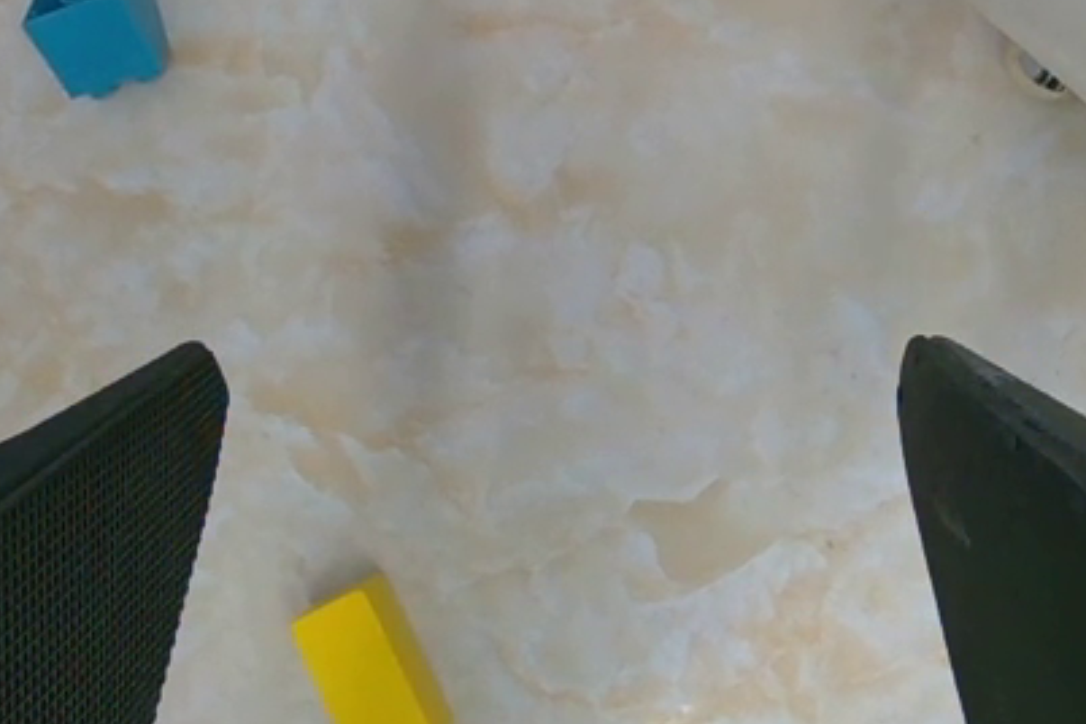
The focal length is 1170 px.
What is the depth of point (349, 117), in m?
0.37
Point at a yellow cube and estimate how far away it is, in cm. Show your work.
Pixel: (352, 633)
Edge pixels: (322, 703), (423, 656)
Size in pixels = √((423 - 322)² + (703 - 656)²) = 111 px
Real size ≈ 3.0 cm
Depth = focal length · real size / size in pixels = 1170 · 3.0 / 111 = 31.6 cm
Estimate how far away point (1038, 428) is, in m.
0.11
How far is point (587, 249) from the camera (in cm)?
35.8
